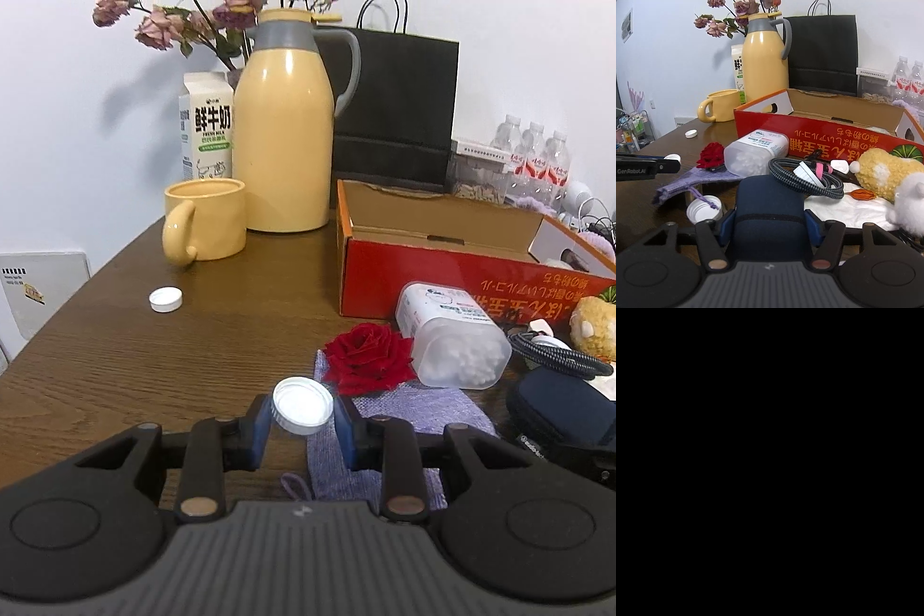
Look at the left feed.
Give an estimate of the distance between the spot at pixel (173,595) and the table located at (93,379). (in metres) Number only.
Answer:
0.231
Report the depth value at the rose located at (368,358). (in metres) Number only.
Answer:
0.211
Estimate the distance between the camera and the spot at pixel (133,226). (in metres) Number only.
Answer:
0.756
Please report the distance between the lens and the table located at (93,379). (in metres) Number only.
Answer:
0.220
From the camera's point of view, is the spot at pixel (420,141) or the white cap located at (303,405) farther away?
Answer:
spot at pixel (420,141)
